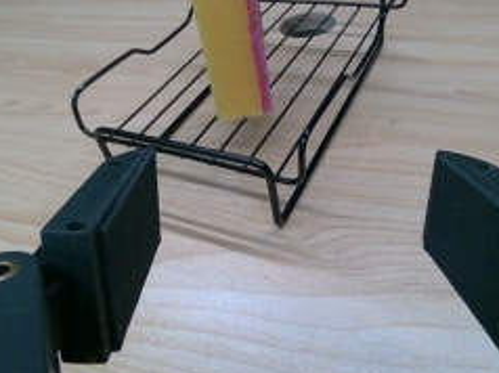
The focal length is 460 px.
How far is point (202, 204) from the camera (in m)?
0.257
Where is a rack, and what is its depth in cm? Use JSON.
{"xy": [326, 34], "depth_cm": 38.4}
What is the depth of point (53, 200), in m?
0.281
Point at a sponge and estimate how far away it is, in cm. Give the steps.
Pixel: (244, 68)
Endpoints: (198, 18), (258, 5)
Apparent span = sqrt((258 - 198)^2 + (18 - 5)^2) = 61 px
Actual span ≈ 2.8 cm
Depth = focal length * actual span / apparent span = 460 * 2.8 / 61 = 21.1 cm
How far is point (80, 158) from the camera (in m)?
0.309
